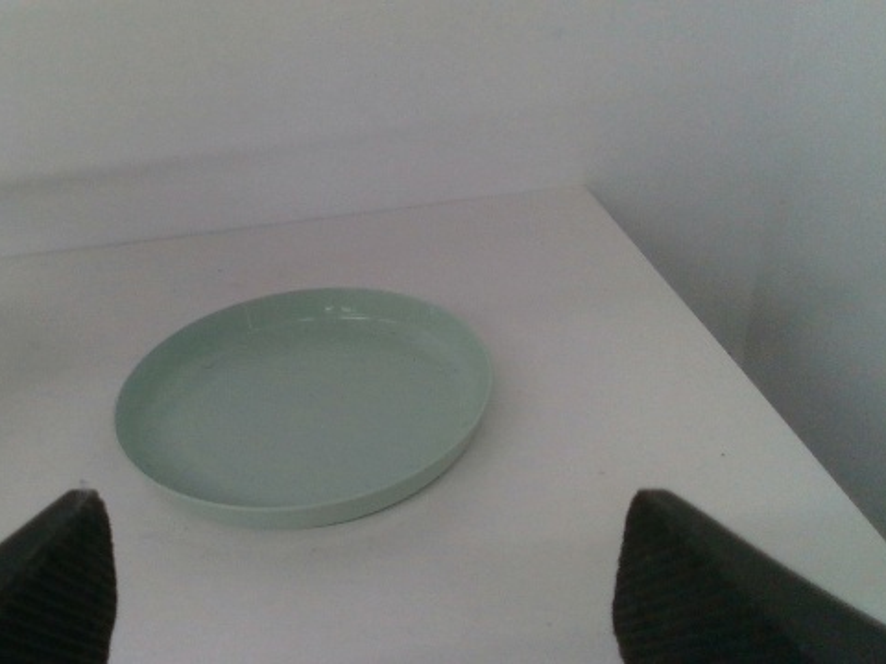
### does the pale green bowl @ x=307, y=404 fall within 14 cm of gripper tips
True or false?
False.

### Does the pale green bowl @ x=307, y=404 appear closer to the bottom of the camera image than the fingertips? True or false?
False.

